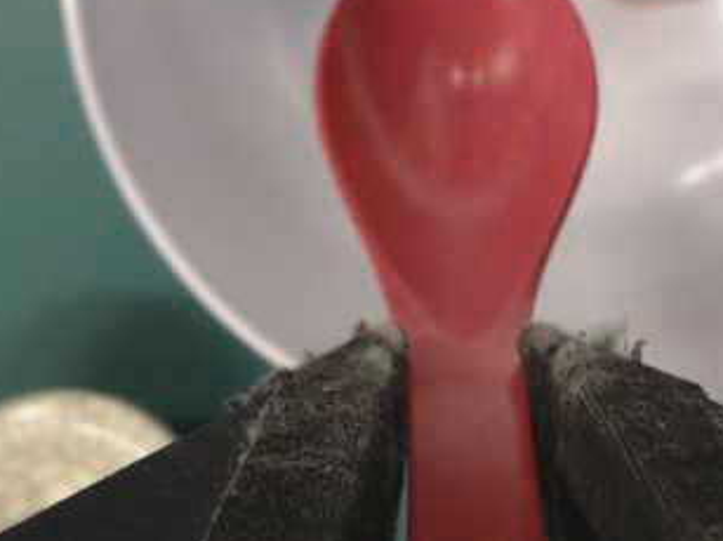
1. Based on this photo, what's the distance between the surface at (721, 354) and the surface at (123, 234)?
~12.6 cm
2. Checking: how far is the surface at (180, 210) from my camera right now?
~23.6 cm
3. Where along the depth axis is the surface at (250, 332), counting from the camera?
~22.8 cm
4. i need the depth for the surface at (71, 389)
~30.3 cm
